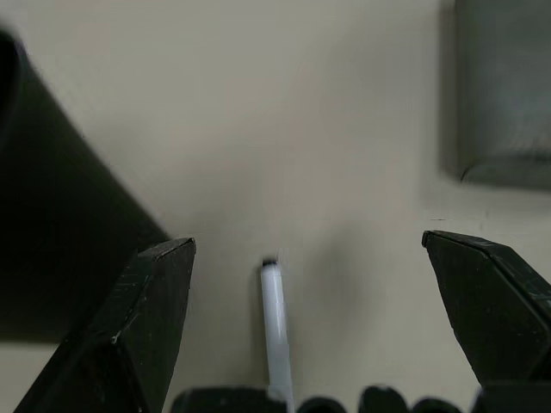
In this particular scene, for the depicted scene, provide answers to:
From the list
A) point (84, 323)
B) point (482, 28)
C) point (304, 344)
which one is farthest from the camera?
point (482, 28)

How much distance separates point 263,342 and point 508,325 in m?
0.09

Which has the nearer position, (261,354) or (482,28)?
(261,354)

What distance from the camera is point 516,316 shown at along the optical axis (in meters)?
0.07

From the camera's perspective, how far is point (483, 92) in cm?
16.2

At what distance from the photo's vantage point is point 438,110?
0.18 m

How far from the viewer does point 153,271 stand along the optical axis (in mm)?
72

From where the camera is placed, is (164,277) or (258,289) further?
(258,289)

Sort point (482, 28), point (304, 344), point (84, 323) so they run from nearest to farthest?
point (84, 323)
point (304, 344)
point (482, 28)

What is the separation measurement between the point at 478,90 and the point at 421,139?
0.03 metres

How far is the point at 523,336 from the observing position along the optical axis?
6.3cm

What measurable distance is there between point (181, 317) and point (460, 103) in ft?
0.56

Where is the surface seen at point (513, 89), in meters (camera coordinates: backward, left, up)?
(-0.155, -0.110, 0.055)

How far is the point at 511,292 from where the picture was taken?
0.07m

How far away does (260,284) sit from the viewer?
5.75 inches

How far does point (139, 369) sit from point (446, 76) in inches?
8.13

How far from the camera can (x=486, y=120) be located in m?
0.15

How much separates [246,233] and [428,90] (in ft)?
0.42

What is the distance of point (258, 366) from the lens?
0.13 m

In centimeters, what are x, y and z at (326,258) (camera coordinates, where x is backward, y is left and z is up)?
(-14.8, -2.2, -2.2)

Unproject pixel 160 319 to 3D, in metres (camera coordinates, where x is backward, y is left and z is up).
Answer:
(-0.072, 0.024, -0.024)
